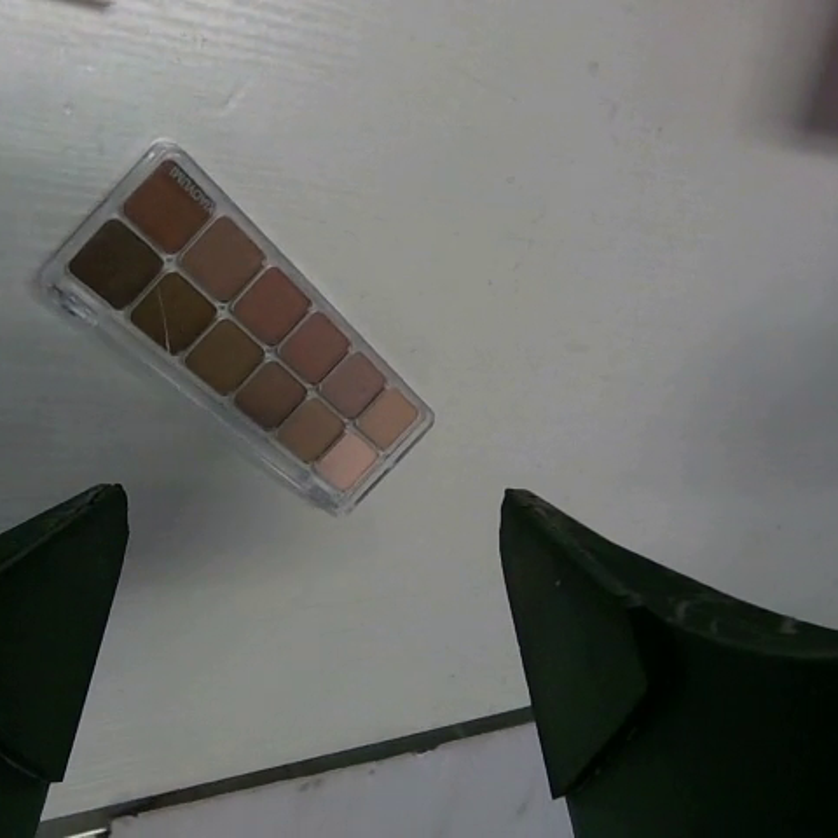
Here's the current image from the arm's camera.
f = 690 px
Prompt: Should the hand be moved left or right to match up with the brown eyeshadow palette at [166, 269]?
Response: left

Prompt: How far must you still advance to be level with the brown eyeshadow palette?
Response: 74mm

